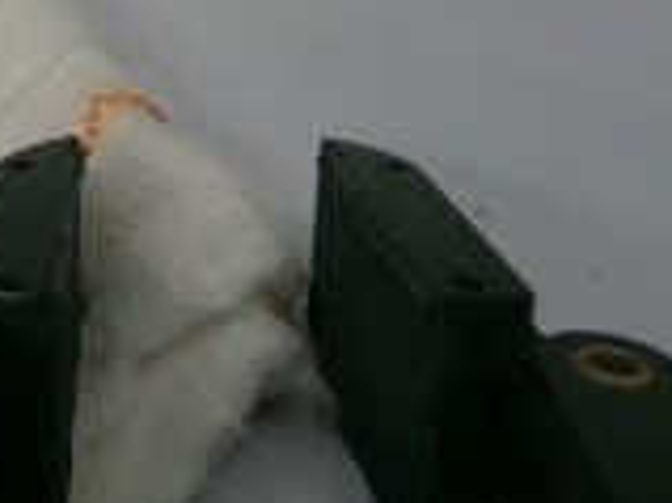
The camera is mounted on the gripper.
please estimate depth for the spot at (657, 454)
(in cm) 6.6 centimeters.
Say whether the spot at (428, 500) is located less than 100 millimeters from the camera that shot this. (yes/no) Yes.
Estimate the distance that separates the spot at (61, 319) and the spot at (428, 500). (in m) 0.033 meters.
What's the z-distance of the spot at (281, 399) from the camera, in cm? 9.9 centimeters.
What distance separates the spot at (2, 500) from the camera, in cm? 7.0 centimeters.
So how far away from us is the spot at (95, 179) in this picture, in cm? 9.1 centimeters.
